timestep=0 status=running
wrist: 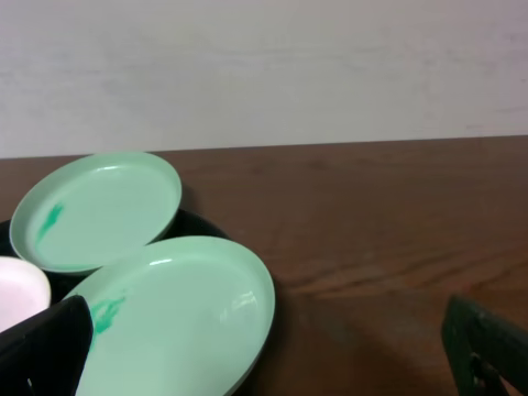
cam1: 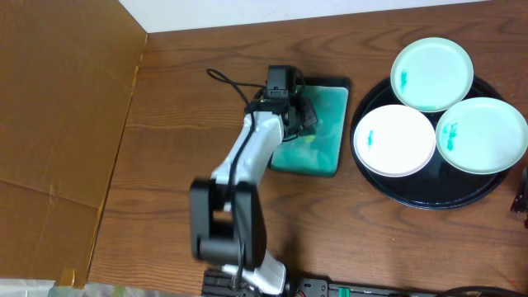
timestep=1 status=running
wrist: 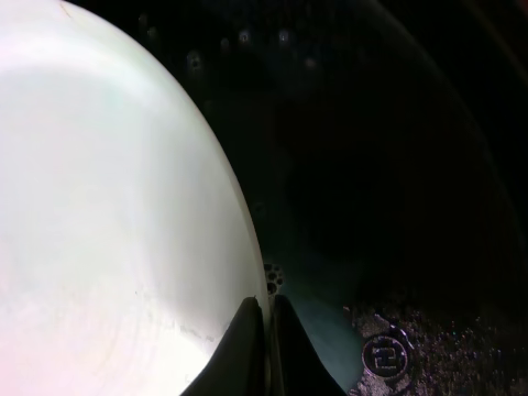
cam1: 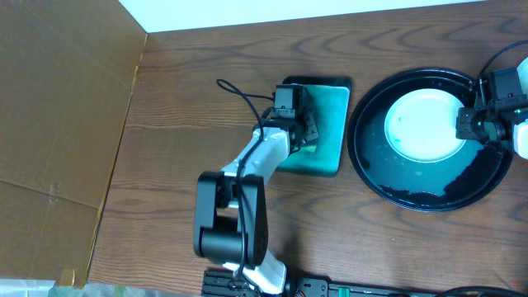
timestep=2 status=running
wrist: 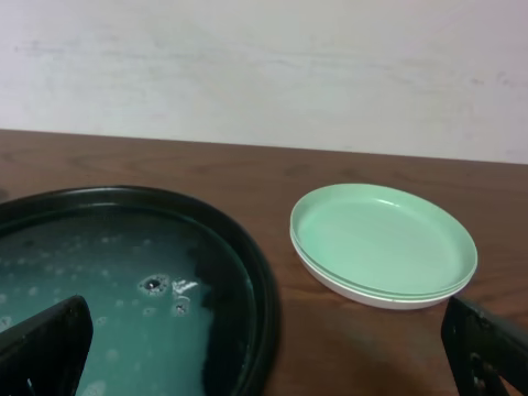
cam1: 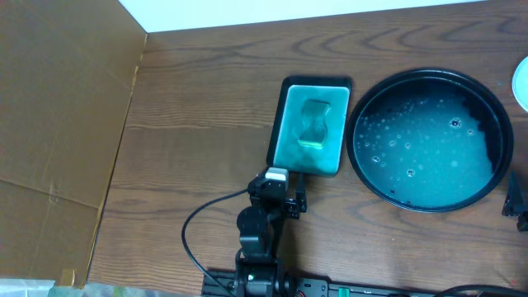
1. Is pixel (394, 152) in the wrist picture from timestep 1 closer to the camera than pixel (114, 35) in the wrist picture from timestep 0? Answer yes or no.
yes
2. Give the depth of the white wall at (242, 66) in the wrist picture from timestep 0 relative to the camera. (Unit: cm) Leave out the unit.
54.2
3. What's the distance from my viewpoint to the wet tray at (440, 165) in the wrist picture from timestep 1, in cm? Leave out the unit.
10.7
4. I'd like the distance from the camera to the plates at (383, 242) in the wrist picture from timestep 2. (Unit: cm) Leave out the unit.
38.5
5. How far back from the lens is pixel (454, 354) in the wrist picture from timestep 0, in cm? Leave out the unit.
9.1
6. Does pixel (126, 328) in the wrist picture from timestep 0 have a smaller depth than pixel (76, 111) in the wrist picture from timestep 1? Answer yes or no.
no
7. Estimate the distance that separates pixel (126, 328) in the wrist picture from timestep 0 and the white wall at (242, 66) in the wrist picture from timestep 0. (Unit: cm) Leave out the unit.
40.6
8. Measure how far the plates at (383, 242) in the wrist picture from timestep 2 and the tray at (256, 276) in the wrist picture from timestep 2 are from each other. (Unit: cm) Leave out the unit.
15.0
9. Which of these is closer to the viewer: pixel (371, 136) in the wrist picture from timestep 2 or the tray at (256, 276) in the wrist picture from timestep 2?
tray at (256, 276) in the wrist picture from timestep 2
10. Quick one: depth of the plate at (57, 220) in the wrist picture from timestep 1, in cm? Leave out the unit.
12.0
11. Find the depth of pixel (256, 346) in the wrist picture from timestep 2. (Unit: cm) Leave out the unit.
27.0
